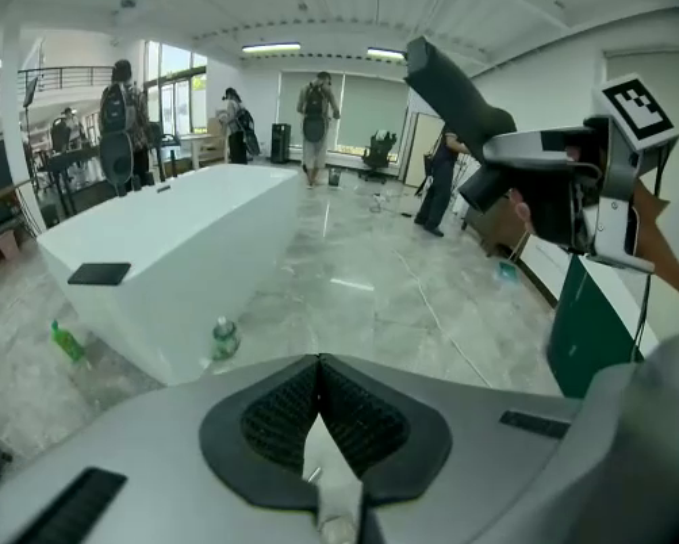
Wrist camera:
Question: Is the white bathtub at pixel (169, 249) set back farther from the camera than the spot at pixel (272, 248)?
Answer: no

Question: How far back from the lens is the spot at pixel (173, 276)? In feet, please. Digits only.
Answer: 1.5

Question: Quick sanity check: the spot at pixel (295, 268) more than 3.4 feet out from the camera?
Answer: yes

Question: How far into the scene is the spot at pixel (185, 127), counting from the camera? In feet, please. Digits only.
Answer: 11.7

Question: How far away does the spot at pixel (346, 191) sit from the point where this was shot? In feet, please. Digits only.
Answer: 9.8

Question: Less than 2.7 feet between the lens and the spot at pixel (283, 294)?
Answer: no

